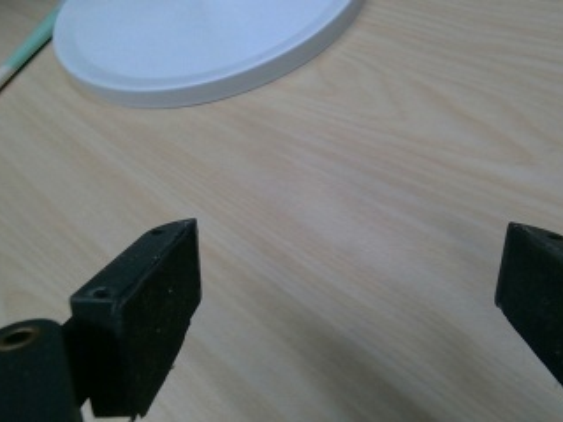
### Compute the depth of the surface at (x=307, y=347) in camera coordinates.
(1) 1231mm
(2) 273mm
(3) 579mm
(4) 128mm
(4) 128mm

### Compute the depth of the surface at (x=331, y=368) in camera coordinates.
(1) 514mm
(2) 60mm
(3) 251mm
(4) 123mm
(4) 123mm

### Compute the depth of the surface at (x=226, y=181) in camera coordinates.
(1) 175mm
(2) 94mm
(1) 175mm

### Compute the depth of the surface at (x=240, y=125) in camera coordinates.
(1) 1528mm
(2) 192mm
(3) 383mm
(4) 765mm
(2) 192mm

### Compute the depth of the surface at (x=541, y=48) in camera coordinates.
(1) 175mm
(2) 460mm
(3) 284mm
(1) 175mm

